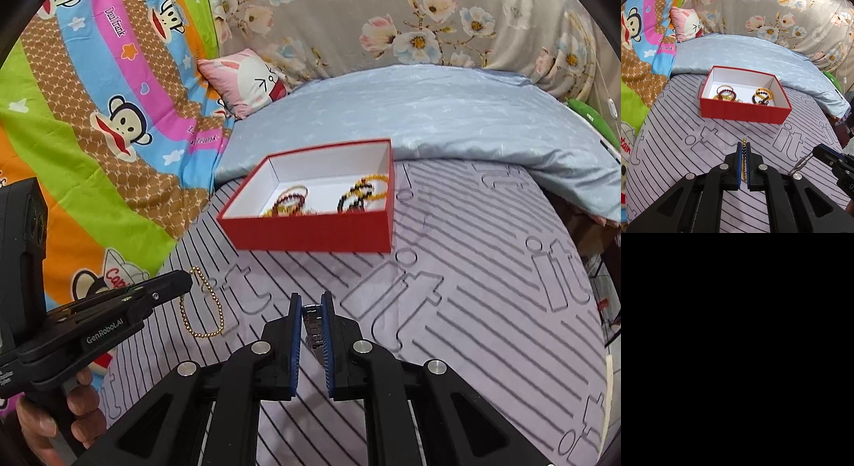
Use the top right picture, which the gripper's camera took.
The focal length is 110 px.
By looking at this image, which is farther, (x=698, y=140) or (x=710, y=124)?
(x=710, y=124)

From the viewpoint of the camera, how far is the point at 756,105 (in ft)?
0.796

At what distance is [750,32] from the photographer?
0.879m

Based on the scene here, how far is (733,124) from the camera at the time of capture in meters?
0.275

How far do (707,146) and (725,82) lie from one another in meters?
0.252

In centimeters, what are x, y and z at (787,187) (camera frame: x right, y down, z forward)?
(3.5, 5.1, 6.1)

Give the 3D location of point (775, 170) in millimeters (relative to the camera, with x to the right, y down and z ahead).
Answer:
(28, 40, 72)

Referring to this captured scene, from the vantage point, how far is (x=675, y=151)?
201 mm

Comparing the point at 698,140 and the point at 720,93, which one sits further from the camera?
the point at 720,93

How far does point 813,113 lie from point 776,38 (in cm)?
97.9

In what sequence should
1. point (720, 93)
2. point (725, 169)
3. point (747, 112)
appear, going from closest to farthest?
point (725, 169) < point (747, 112) < point (720, 93)

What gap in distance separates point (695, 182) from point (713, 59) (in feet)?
1.639

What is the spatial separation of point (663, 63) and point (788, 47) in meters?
1.204

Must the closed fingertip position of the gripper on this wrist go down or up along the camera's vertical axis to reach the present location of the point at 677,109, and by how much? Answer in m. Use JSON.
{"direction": "up", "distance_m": 0.054}

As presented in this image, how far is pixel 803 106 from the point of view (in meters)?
0.386

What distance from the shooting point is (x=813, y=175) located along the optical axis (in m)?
0.205

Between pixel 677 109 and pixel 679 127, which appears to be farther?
pixel 677 109

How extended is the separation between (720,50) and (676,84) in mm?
351

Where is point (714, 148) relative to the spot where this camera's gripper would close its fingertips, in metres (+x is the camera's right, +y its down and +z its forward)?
(-0.056, 0.034, 0.096)

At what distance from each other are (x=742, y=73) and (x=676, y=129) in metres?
0.280

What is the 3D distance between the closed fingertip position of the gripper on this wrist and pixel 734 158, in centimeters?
4.0

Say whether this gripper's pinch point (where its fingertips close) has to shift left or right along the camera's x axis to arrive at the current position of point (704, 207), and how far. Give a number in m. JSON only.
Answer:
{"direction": "left", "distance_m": 0.025}

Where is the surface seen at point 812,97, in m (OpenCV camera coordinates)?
(0.417, -0.107, 0.504)

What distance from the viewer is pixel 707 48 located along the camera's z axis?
54.8cm

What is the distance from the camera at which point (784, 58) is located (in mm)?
728

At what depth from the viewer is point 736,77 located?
1.254ft

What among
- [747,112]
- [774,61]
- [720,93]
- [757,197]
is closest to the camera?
[757,197]
